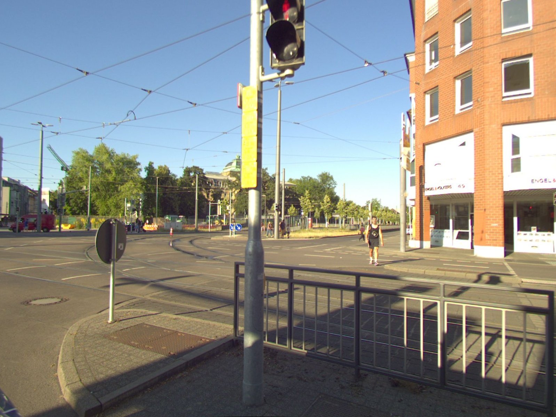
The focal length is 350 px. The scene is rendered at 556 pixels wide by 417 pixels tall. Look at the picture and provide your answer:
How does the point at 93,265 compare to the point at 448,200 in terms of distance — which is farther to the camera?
the point at 448,200

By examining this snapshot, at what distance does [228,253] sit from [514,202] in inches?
761

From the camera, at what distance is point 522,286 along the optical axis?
8.70 metres

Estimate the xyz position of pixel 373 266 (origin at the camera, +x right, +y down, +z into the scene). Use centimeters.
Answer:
(331, 199, 1245)

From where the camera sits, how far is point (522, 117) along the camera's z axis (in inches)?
699

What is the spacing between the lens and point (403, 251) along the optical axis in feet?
65.7

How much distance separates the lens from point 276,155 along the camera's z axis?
31706 millimetres

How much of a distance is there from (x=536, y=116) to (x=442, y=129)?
454 centimetres

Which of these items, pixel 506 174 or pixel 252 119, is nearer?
pixel 252 119

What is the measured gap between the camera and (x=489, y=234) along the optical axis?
18191 millimetres

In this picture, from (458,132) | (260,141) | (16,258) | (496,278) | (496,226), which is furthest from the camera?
(458,132)

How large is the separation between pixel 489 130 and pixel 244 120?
19.4 metres

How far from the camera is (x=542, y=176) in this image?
16.8m

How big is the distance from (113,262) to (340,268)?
7.87 metres

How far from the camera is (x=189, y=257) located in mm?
14413

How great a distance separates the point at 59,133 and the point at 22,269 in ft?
25.7

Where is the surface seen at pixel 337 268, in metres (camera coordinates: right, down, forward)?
(1.91, 1.92, 11.51)

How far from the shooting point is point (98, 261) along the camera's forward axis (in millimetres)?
12306

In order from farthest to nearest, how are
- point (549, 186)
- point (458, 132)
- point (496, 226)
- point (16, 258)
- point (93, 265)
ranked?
1. point (458, 132)
2. point (496, 226)
3. point (549, 186)
4. point (16, 258)
5. point (93, 265)

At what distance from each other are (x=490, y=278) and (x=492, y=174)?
432 inches

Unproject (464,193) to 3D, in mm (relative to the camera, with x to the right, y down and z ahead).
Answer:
(10030, -824, 19460)

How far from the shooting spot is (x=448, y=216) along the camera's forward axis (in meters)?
27.3

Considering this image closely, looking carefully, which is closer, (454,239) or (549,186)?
(549,186)
